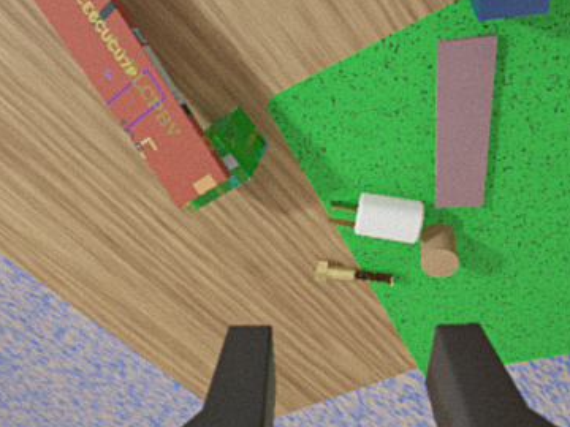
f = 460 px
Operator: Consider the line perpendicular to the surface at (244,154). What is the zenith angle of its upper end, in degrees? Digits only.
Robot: 90
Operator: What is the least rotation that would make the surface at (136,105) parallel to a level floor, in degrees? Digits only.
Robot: 13
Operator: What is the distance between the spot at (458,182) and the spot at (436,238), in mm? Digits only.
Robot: 38
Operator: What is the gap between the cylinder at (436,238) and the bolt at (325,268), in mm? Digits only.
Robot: 30
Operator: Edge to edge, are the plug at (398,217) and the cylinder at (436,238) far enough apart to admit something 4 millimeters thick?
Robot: Yep
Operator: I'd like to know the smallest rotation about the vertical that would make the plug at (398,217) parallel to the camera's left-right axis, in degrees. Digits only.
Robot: 3
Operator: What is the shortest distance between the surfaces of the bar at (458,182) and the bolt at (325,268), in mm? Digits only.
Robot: 63
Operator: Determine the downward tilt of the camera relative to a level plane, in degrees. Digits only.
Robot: 54
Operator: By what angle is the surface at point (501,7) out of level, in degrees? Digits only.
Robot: 0
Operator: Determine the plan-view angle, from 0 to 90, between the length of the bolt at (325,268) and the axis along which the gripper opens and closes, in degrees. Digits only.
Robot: 2
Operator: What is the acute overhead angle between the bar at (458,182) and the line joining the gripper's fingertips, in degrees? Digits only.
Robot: 82
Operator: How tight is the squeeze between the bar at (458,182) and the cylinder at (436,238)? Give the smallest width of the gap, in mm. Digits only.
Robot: 16
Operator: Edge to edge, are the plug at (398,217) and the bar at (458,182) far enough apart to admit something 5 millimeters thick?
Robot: Yep
